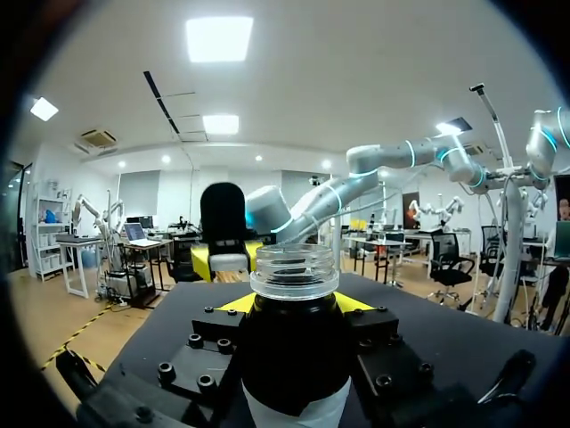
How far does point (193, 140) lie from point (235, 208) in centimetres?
332.2

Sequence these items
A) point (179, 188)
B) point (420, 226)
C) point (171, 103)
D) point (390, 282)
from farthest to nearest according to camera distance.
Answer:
point (420, 226) > point (179, 188) > point (390, 282) > point (171, 103)

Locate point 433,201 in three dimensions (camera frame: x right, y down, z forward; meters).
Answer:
(4.368, -0.578, 4.606)

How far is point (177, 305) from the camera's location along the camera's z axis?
397 mm

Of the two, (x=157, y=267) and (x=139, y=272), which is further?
(x=157, y=267)

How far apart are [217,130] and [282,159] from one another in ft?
5.472

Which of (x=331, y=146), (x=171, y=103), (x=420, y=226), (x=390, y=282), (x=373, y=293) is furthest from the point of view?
(x=420, y=226)

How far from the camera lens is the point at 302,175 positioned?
15.736ft

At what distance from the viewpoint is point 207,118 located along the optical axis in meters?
2.140

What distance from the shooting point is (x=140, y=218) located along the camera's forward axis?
352.5 centimetres

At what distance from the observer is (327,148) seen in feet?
11.707

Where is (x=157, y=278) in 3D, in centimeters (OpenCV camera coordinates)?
(-222.1, 95.8, 243.9)

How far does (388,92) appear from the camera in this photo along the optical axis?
1623 millimetres

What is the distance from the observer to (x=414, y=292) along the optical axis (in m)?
2.328

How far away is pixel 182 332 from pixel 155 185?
488.8 centimetres

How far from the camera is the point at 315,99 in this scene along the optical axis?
6.433ft

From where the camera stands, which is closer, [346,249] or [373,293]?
[373,293]

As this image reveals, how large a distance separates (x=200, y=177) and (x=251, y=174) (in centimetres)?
125.0

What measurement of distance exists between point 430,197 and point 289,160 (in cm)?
450.8

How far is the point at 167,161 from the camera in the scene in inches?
132.39

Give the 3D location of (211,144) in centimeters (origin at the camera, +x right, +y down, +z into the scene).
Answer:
(-142.2, -136.4, 295.1)

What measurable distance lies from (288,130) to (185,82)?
1807 millimetres

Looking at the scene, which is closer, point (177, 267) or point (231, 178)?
point (177, 267)
